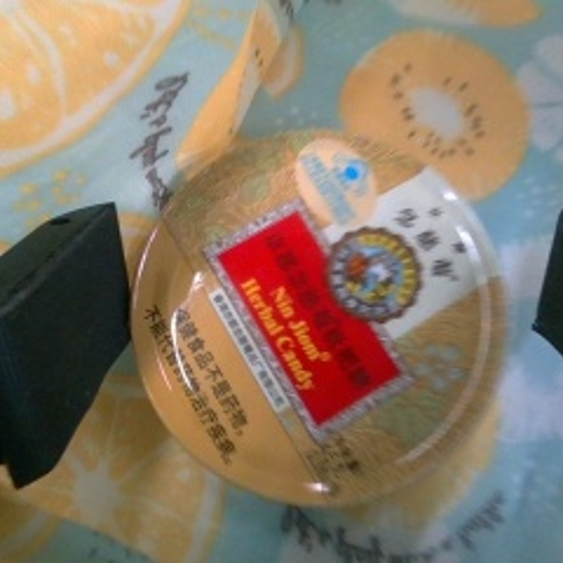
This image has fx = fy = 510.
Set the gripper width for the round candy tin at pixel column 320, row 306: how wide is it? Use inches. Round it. Roughly 3 in.
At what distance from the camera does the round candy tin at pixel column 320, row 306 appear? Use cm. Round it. Roughly 9 cm.
